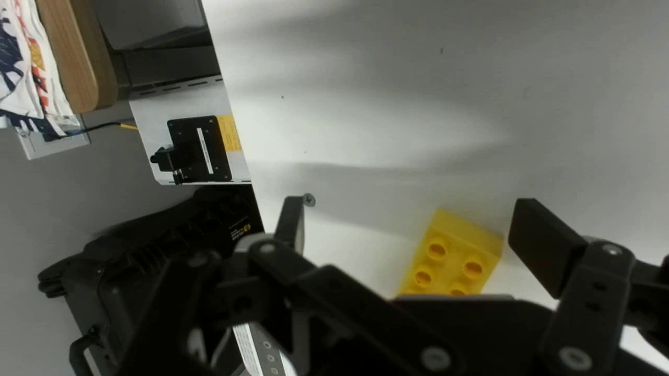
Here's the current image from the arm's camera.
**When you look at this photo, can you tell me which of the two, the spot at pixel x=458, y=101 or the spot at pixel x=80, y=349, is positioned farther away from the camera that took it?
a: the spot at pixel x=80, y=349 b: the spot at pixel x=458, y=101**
a: the spot at pixel x=80, y=349

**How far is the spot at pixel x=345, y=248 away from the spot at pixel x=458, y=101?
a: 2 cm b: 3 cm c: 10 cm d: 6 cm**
c: 10 cm

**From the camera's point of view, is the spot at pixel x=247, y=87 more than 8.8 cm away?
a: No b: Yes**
b: Yes

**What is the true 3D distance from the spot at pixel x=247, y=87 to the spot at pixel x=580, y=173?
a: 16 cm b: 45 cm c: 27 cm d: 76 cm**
a: 16 cm

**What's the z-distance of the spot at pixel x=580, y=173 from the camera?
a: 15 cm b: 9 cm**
a: 15 cm

